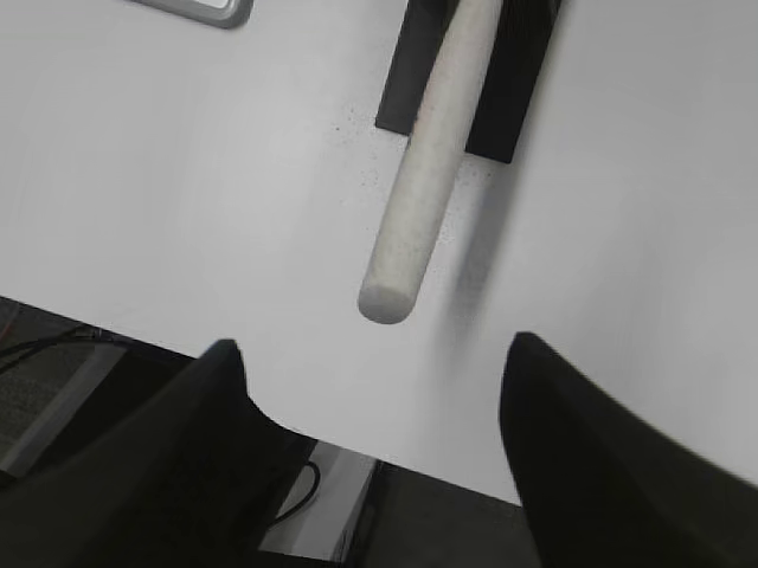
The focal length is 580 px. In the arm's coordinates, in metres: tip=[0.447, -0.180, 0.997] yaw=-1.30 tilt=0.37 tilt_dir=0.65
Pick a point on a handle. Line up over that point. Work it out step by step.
Handle: at (409, 231)
Where the gripper would land: (402, 321)
Gap right in the picture: about 0.003 m
Gap up in the picture: about 0.029 m
Picture right, in the arm's axes = (cos(yaw), sin(yaw)) = (cos(-1.30), sin(-1.30)) = (0.267, -0.964)
Picture up, in the arm's axes = (-sin(yaw), cos(yaw)) = (0.964, 0.267)
Move = gap right * picture right + gap up * picture up = 0.003 * (0.267, -0.964) + 0.029 * (0.964, 0.267) = (0.029, 0.005) m
Goal = tip + move = (0.447, -0.180) + (0.029, 0.005) = (0.476, -0.175) m
Length of the move = sqrt(0.029^2 + 0.005^2) = 0.029 m
Lined up to begin with (within 0.02 m)? 0.029 >= 0.02, so no
